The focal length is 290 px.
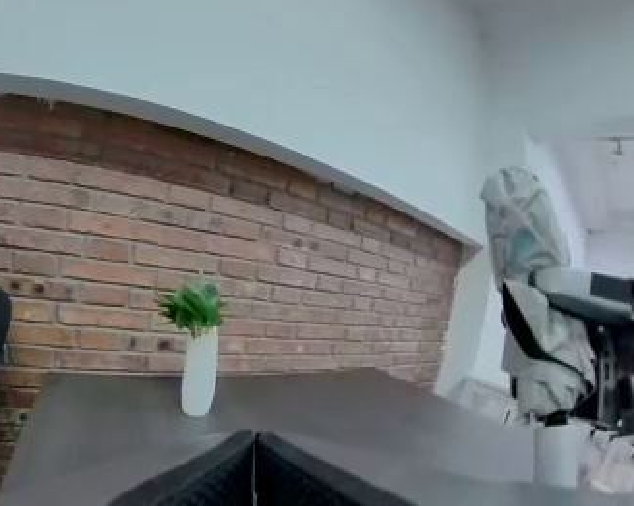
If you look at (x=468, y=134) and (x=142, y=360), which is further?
(x=468, y=134)

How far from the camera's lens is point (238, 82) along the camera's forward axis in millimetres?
695

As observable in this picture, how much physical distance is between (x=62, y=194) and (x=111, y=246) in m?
0.18

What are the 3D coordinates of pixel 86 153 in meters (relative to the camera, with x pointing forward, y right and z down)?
(0.574, -0.556, -0.270)

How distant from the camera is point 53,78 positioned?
0.42m

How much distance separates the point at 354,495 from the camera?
2.27 inches

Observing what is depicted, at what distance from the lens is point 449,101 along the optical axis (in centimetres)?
138.3

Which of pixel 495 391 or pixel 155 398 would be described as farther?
pixel 495 391

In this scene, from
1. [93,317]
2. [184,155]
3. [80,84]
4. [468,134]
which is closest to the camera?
[80,84]

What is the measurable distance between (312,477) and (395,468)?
58.7 cm

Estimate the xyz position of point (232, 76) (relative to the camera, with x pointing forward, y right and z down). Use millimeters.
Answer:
(686, -197, -464)

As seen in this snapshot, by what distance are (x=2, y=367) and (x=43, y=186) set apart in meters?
0.48

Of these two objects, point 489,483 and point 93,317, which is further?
point 93,317

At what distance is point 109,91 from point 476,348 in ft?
6.14

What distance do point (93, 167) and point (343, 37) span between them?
2.987 feet

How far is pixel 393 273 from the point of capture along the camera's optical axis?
1.29m

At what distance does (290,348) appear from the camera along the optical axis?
96.0cm

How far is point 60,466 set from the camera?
253mm

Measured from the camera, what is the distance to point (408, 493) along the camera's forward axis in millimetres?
422

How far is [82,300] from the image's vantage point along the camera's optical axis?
0.57 meters

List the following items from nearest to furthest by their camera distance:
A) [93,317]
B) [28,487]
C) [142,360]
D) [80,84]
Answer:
1. [28,487]
2. [80,84]
3. [93,317]
4. [142,360]

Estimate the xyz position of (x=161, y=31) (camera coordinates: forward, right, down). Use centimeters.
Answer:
(56.6, -34.4, -55.7)

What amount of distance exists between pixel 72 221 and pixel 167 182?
10.47 inches
